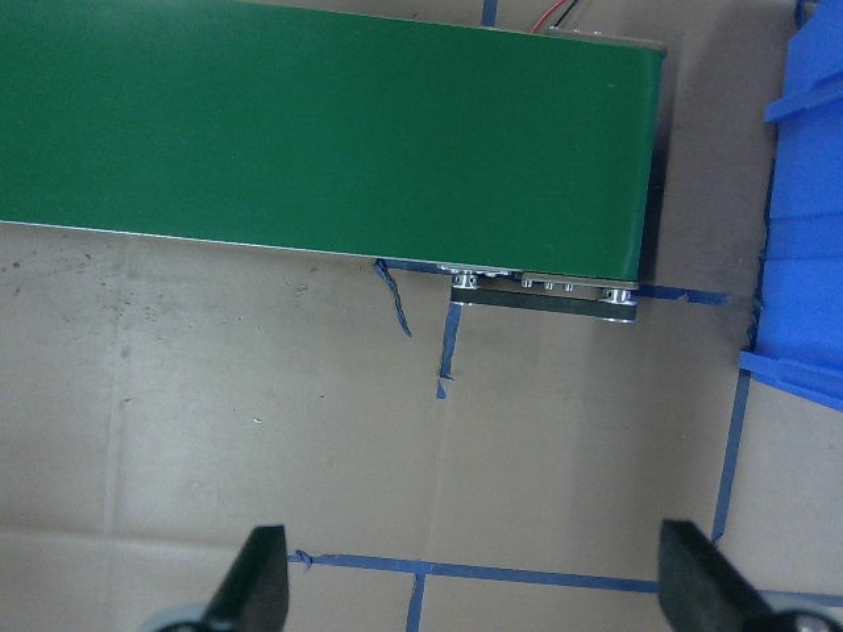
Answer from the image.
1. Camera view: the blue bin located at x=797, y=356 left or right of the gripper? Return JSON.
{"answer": "right"}
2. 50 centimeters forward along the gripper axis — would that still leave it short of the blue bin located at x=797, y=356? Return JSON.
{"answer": false}
